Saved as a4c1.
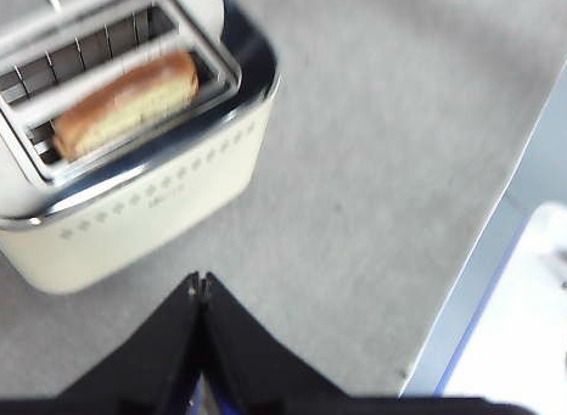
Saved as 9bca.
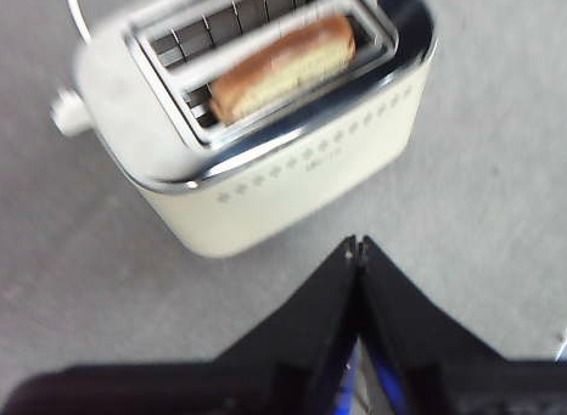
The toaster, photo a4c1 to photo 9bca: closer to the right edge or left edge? Right edge.
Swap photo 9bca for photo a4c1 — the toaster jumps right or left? Left.
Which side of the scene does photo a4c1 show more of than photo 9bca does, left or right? Right.
